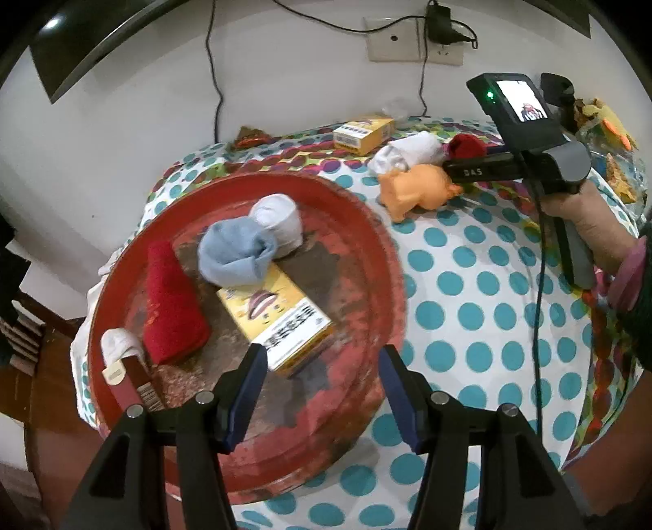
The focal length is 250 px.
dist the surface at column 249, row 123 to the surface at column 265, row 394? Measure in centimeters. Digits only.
41.8
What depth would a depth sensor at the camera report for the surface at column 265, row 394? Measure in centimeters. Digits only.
17.1
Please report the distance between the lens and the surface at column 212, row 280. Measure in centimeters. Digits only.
17.4
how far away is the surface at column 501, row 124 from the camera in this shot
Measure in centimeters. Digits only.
13.9
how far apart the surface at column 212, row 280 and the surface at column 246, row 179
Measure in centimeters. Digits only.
15.1
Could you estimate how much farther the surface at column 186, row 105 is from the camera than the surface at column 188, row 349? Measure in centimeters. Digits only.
12.5
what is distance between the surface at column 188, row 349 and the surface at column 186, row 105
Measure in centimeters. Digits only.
40.2
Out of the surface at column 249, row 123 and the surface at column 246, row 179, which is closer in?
surface at column 246, row 179
